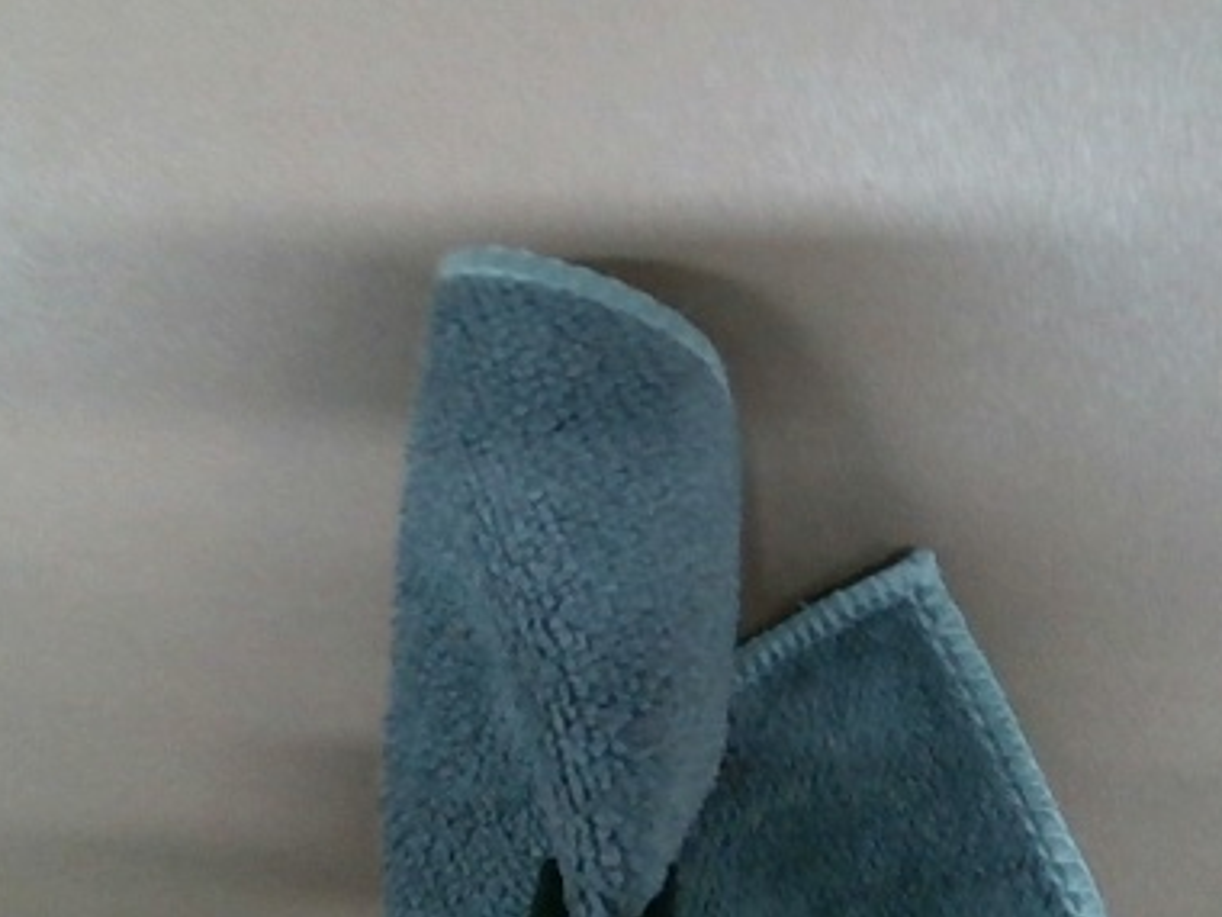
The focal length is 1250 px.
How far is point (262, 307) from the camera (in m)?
0.200
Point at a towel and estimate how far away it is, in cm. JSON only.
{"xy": [831, 773], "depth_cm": 18.2}
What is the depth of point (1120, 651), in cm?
19.0
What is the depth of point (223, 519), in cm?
20.6
